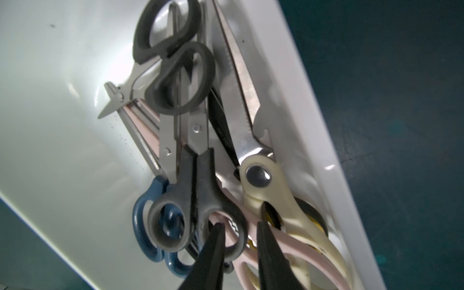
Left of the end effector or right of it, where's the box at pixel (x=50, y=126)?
Left.
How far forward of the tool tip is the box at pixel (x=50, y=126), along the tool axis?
1.5 in.
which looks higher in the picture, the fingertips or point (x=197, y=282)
The fingertips.
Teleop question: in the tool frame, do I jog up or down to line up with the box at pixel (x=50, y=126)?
Up.
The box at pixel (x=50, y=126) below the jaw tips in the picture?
No.
